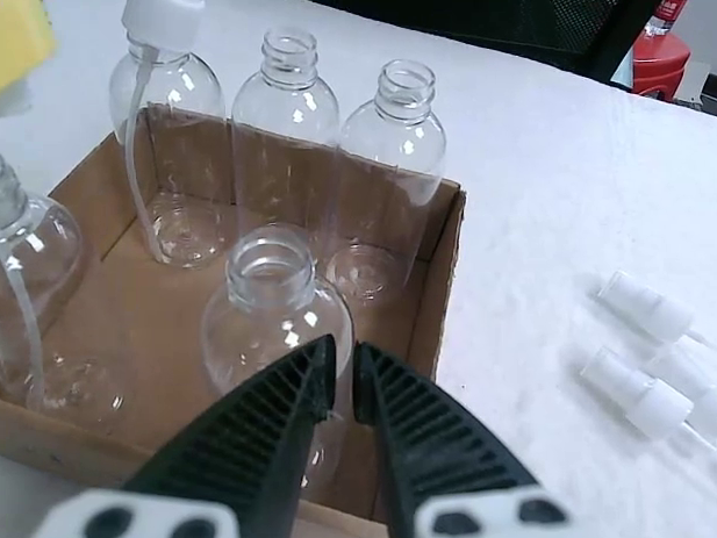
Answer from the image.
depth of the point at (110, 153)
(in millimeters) 238 mm
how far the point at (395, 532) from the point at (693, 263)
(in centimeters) 30.9 cm
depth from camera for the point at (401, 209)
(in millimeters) 225 mm
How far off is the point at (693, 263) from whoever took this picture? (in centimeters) 31.7 cm
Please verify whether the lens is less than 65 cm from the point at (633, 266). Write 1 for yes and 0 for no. 1
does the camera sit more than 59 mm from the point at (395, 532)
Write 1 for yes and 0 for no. 1
